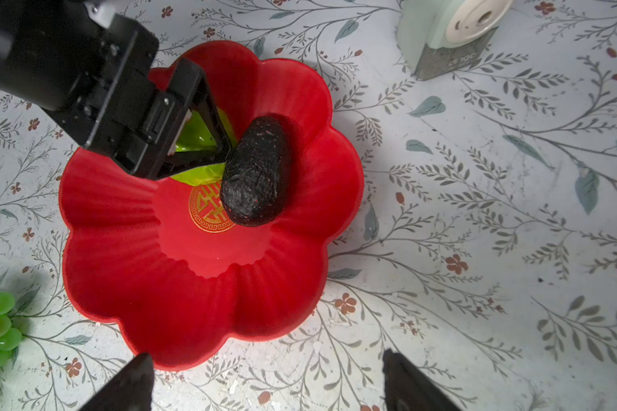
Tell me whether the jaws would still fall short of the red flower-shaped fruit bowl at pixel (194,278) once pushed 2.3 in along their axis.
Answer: yep
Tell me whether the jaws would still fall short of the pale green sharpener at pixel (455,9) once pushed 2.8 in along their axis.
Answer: yep
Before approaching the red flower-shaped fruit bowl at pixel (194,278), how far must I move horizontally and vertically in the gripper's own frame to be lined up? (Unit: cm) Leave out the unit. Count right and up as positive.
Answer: -6.6, -7.2
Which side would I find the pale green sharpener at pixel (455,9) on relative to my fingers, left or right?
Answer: right
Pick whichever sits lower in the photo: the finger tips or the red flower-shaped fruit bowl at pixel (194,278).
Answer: the finger tips
